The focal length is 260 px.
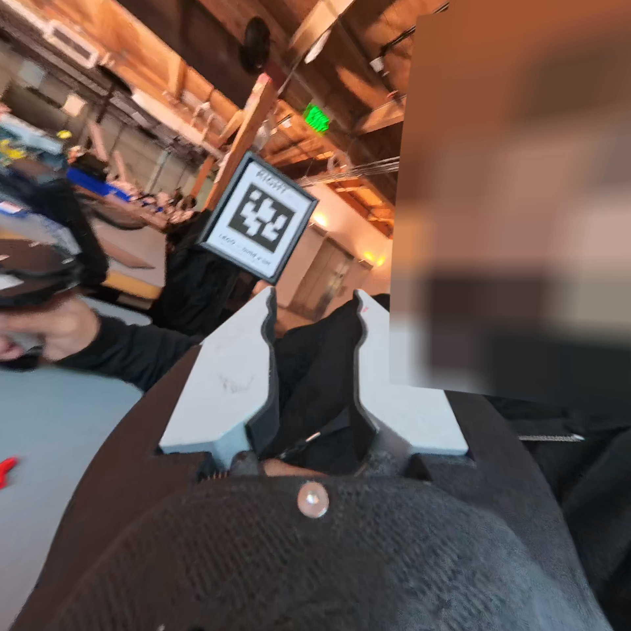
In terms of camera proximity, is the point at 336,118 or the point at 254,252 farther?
the point at 336,118

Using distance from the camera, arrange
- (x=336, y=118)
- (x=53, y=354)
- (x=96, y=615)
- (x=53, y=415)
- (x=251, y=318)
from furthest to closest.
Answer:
1. (x=336, y=118)
2. (x=53, y=354)
3. (x=53, y=415)
4. (x=251, y=318)
5. (x=96, y=615)

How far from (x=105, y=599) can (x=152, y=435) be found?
0.03 metres

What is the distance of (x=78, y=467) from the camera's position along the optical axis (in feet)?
0.72

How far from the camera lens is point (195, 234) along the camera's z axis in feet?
4.18

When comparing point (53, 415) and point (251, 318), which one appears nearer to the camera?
point (251, 318)

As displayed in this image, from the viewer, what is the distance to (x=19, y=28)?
4000mm

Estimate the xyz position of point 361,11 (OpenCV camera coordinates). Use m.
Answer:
(0.428, -2.841, 2.473)

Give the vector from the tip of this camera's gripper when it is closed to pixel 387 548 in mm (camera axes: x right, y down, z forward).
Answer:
(12, 54, -108)

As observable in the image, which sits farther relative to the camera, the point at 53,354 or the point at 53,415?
the point at 53,354

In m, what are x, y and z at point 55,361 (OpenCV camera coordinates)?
(-0.310, 0.055, 0.315)

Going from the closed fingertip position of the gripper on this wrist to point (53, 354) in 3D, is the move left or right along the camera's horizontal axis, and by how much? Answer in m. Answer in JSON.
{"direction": "left", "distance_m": 0.278}

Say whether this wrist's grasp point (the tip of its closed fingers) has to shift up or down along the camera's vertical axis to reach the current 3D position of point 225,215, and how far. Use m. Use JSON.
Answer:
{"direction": "up", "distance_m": 0.264}

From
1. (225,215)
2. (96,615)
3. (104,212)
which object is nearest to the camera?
(96,615)

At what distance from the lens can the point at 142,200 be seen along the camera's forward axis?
10.877 ft

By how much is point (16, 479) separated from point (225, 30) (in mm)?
4531

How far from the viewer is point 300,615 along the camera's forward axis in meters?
0.04

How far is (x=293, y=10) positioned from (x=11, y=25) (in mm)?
4647

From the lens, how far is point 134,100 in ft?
15.98

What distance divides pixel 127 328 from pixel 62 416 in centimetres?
11.4

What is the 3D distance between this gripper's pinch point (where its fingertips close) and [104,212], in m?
1.22

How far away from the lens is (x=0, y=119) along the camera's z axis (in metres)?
0.59

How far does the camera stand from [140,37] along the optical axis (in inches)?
157.70

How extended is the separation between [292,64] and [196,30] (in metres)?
1.17

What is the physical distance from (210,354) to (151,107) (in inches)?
272.64

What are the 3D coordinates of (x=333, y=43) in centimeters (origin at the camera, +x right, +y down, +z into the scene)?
(19.8, -301.1, 293.1)

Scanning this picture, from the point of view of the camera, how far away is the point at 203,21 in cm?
300.7
